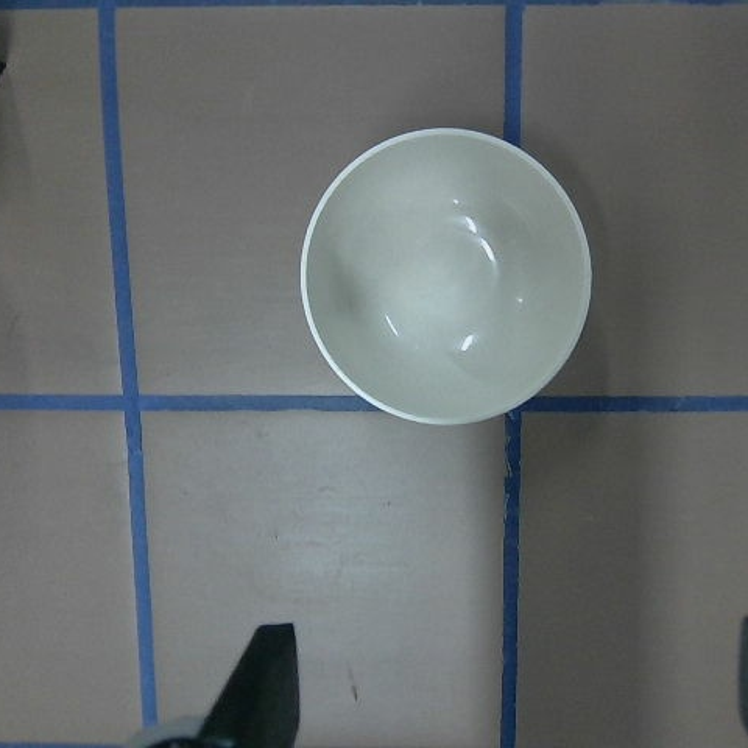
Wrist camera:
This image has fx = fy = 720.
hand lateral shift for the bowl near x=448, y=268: Left 2.1 cm.
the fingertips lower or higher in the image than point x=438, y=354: Lower.
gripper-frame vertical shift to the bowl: Up 9.1 cm.
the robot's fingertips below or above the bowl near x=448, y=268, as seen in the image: Below.
